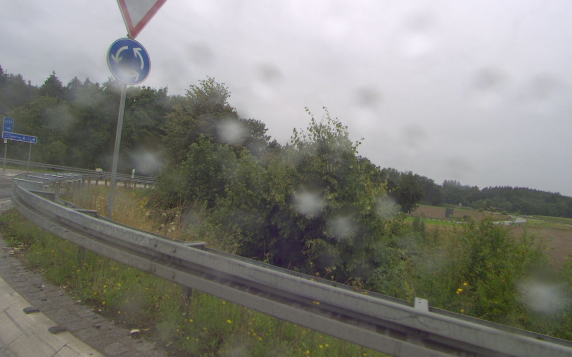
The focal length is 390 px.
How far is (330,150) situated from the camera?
26.9 feet

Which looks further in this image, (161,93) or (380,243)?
(380,243)

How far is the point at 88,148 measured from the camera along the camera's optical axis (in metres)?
44.4

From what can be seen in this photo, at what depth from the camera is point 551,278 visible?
4849mm

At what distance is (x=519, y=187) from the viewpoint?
5.33 metres

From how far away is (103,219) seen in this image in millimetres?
6826

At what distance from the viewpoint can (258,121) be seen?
65.3 meters

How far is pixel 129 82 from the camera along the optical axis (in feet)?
17.9

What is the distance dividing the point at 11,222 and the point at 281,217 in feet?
15.7

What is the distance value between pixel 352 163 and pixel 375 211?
124 cm

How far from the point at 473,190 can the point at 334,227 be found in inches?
109

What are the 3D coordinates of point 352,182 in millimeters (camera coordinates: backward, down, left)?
(-8078, 93, -1406)

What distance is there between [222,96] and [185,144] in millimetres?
2969

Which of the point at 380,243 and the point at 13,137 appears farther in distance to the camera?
the point at 13,137

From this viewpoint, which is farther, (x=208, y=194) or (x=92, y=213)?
(x=208, y=194)

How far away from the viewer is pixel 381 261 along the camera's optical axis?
28.4 feet

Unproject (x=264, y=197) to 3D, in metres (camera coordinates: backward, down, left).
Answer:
(-8.54, 0.41, 0.47)

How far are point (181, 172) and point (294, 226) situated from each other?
28.2ft

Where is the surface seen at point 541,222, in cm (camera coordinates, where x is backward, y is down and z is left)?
(-514, 57, -348)

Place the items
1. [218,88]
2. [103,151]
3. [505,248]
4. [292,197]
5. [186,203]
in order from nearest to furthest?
1. [505,248]
2. [292,197]
3. [186,203]
4. [218,88]
5. [103,151]

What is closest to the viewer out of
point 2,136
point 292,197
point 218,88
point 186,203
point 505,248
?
point 505,248

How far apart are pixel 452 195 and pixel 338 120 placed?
3259mm

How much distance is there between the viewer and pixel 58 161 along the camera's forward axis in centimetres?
4184
